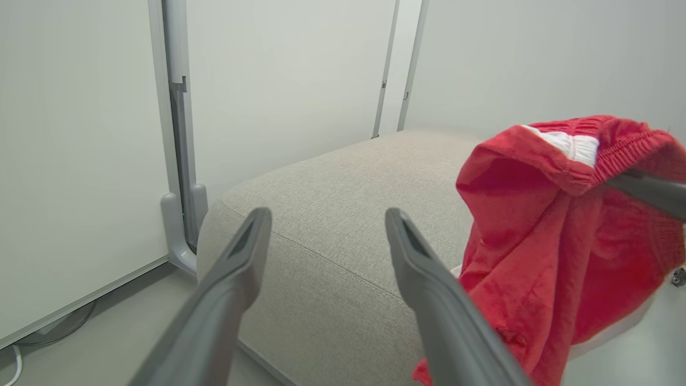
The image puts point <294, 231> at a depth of 0.423 m.
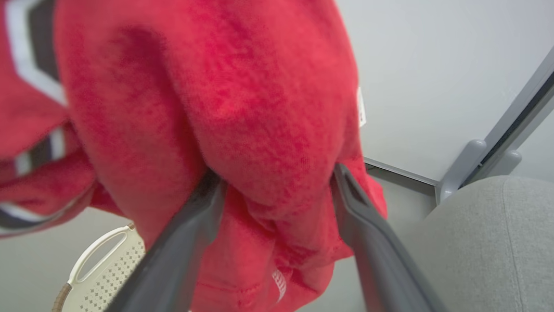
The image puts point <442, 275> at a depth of 0.330 m.
